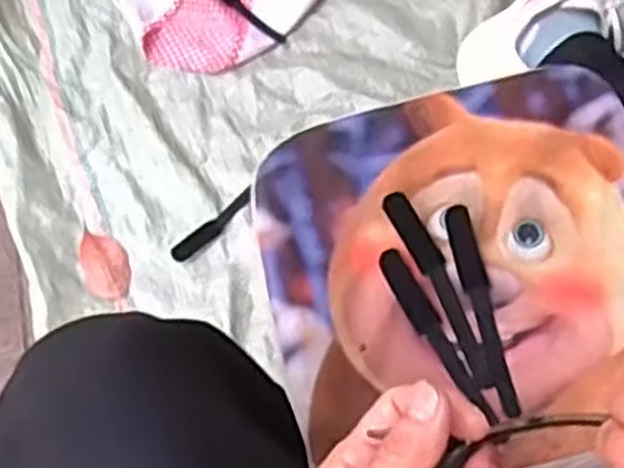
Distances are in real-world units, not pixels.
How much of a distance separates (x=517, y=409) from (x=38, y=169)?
56.6cm

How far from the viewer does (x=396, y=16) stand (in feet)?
2.987

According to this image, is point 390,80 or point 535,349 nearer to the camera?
point 535,349

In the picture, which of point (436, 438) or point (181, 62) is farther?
point (181, 62)

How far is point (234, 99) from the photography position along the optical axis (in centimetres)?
89.0

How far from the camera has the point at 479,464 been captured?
1.036 ft

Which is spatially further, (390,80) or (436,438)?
(390,80)

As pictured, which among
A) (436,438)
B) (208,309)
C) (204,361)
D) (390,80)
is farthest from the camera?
(390,80)

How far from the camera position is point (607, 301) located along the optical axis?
52.6cm

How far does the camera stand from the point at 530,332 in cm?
52.7

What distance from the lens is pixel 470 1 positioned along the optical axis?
0.895 meters

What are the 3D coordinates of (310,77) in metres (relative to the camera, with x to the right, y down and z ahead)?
(-0.002, -0.162, 0.891)

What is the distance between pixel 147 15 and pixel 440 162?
48.3cm

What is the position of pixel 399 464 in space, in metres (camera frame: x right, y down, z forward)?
(0.030, 0.078, 0.289)

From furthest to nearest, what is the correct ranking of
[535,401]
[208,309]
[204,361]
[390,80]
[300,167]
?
[390,80] > [208,309] > [300,167] > [535,401] > [204,361]

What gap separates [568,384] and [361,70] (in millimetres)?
469

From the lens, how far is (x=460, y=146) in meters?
0.575

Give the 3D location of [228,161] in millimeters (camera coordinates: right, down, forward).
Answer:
(-83, -73, 865)

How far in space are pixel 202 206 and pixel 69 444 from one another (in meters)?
0.540

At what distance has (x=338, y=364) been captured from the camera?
525 mm

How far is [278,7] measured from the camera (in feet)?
3.006

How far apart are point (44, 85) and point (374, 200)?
49.7cm

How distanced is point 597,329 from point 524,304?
0.046 meters
